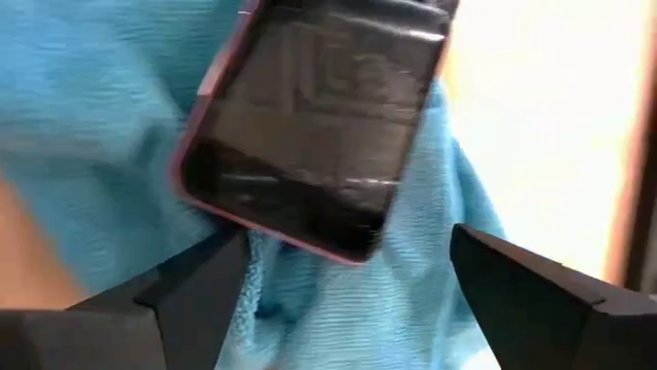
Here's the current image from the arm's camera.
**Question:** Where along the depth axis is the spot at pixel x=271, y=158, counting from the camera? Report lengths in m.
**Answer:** 0.094 meters

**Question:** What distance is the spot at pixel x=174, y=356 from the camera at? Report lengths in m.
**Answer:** 0.064 meters

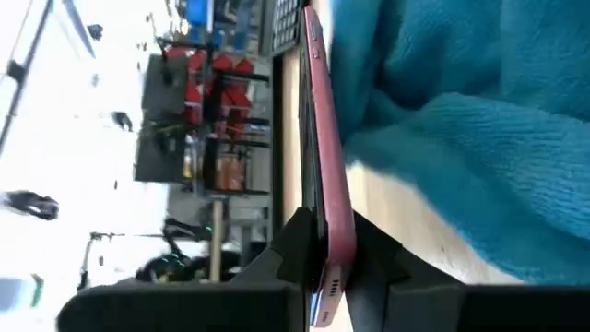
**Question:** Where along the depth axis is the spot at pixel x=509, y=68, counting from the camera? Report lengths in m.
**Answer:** 0.110 meters

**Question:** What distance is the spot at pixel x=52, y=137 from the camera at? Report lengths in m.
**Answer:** 3.435 meters

